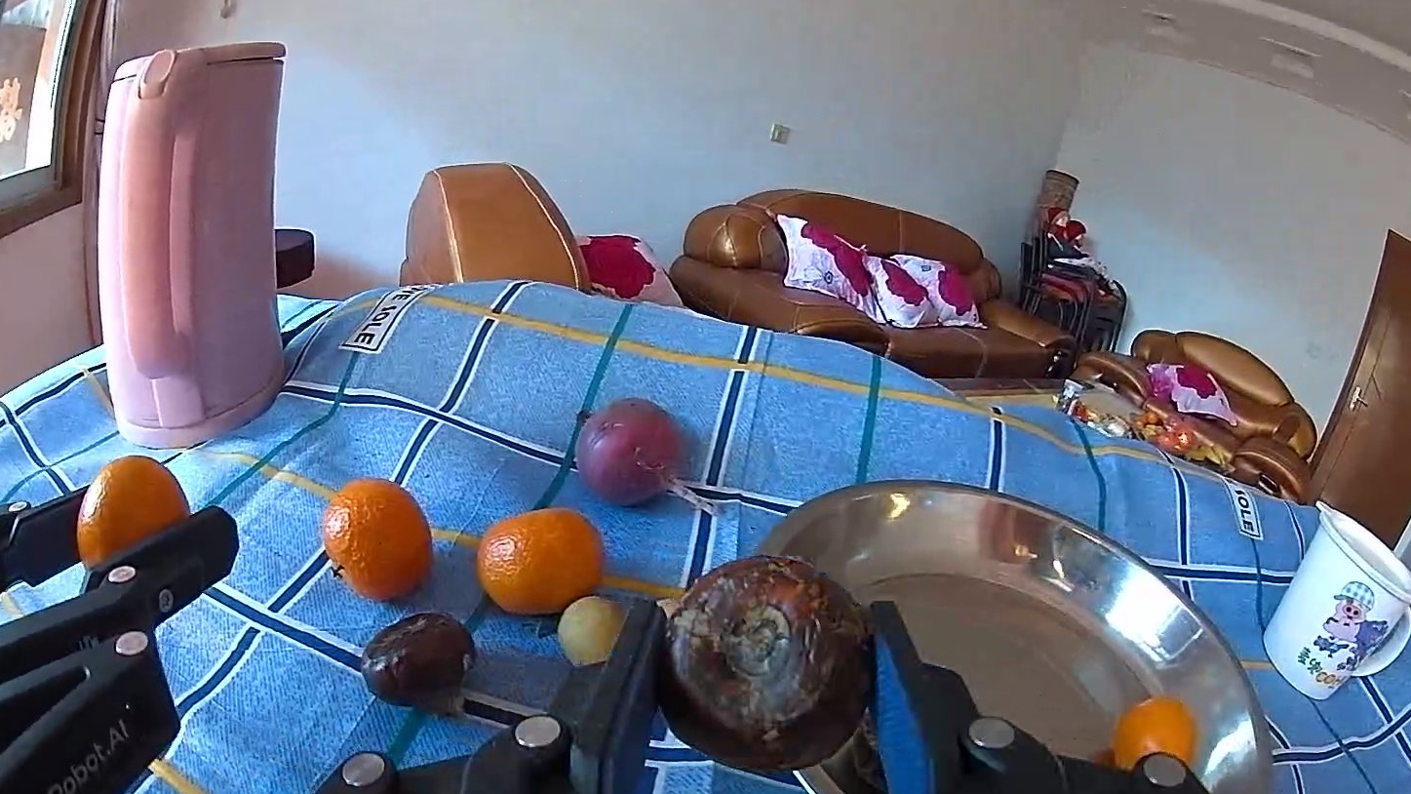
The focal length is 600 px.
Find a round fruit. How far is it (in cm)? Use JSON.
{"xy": [628, 453], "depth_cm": 26.9}
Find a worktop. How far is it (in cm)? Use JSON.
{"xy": [753, 397], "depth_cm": 33.6}
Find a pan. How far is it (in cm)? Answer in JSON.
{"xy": [1211, 651], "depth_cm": 21.5}
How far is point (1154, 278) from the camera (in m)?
3.344
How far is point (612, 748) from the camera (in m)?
0.078
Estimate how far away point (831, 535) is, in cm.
26.3
